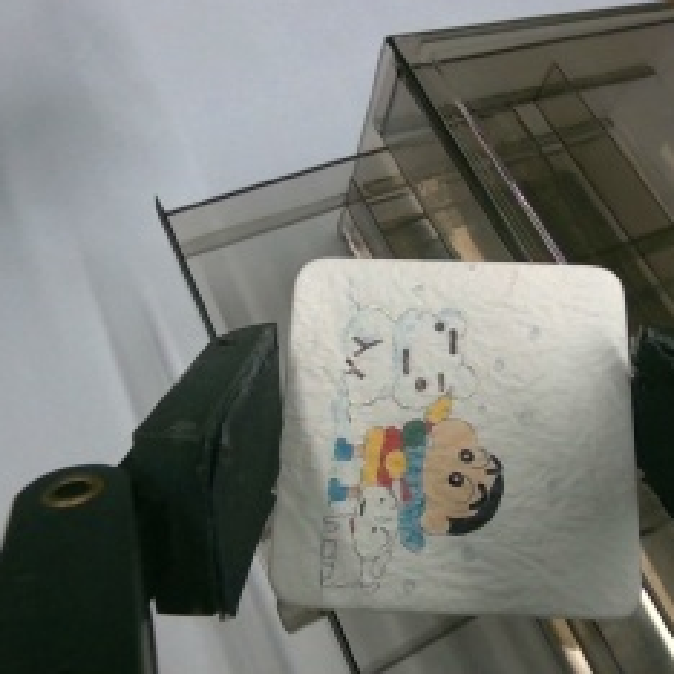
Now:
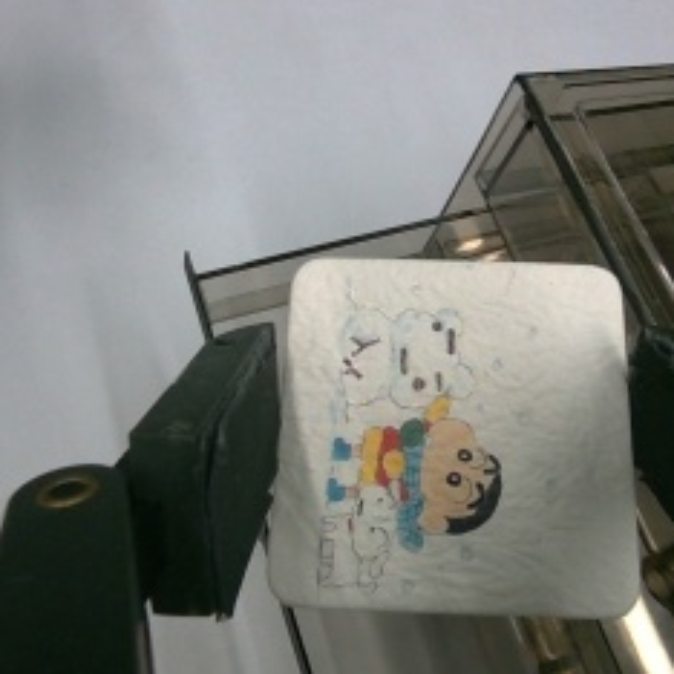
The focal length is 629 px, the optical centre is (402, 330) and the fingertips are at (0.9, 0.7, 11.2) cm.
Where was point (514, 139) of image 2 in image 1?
[391, 89]
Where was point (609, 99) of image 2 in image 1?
[461, 49]
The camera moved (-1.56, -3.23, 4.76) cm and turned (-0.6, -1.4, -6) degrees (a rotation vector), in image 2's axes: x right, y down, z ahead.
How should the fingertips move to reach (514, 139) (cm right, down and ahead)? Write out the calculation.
Same point in image 1: (391, 89)
Lens distortion: small
With the camera's turn undone = (391, 89) rotated by (0.6, 1.4, 6) degrees = (432, 82)
Disparity in x = 432 - 514 = -82 px
Pixels from centre = 432 - 402 = 30 px
Depth = (focal length · move right - pixels from centre · move ahead) / disparity = (629 · (-1.56) - 30 · 4.76) / (-82) = (-981.24 - 142.8) / (-82) = -1124.04 / (-82) = 13.7 cm
Right of the camera = (x - centre x) · depth / focal length = (514 - 402) · 13.7 / 629 = 2.4 cm
Down from the camera = (y - centre y) · depth / focal length = (139 - 330) · 13.7 / 629 = -4.2 cm
From the fingertips = (right, down, depth) - fingertips = (2.4, -4.2, 13.7) - (0.9, 0.7, 11.2) = (1.5, -4.9, 2.5) cm
Between the fingers? no
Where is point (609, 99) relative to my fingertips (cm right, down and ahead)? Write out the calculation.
Same point in image 1: (461, 49)
Lens distortion: small
With the camera's turn undone = (461, 49) rotated by (0.6, 1.4, 6) degrees = (506, 49)
Disparity in x = 506 - 609 = -103 px
Pixels from centre = 506 - 402 = 104 px
Depth = (focal length · move right - pixels from centre · move ahead) / disparity = (629 · (-1.56) - 104 · 4.76) / (-103) = (-981.24 - 495.04) / (-103) = -1476.28 / (-103) = 14.3 cm
Right of the camera = (x - centre x) · depth / focal length = (609 - 402) · 14.3 / 629 = 4.7 cm
Down from the camera = (y - centre y) · depth / focal length = (99 - 330) · 14.3 / 629 = -5.3 cm
From the fingertips = (right, down, depth) - fingertips = (4.7, -5.3, 14.3) - (0.9, 0.7, 11.2) = (3.8, -6.0, 3.1) cm
Between the fingers? no
